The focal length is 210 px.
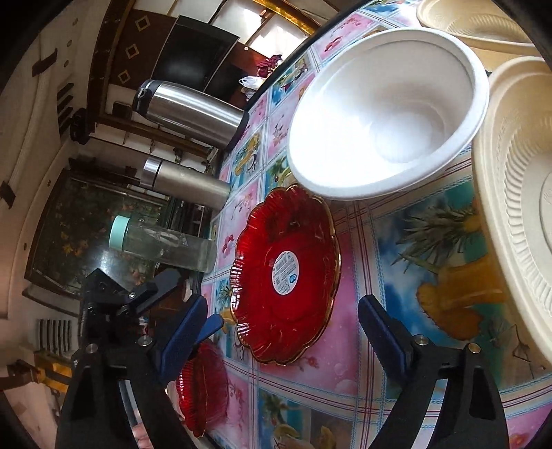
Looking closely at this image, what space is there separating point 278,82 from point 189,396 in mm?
595

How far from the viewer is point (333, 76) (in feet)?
0.456

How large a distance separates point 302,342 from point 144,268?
3.158m

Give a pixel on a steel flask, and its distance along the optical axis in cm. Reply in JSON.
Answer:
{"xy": [187, 181], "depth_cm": 37.1}

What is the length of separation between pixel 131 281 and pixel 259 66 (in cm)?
311.7

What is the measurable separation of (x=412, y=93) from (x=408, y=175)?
123mm

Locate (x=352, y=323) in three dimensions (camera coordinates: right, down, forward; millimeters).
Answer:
(49, 59, 133)

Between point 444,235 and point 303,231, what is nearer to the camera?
point 444,235

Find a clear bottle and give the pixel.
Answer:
[162, 241]

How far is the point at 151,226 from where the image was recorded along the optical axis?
0.326m

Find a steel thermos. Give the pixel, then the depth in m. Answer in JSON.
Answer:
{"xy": [193, 110], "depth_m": 0.411}

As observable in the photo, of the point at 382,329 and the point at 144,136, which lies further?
the point at 144,136

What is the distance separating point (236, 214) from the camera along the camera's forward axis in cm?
35.1

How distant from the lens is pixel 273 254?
0.231m

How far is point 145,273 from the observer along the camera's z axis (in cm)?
257.4

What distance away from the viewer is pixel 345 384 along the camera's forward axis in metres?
0.120

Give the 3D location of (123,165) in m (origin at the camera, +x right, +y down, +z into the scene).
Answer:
(-2.705, -1.239, 2.735)

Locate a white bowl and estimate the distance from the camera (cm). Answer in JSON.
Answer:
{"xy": [386, 110], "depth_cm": 14.4}

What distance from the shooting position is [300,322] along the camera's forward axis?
17.2cm

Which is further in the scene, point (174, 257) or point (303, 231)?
point (174, 257)

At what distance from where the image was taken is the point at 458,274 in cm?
8.4
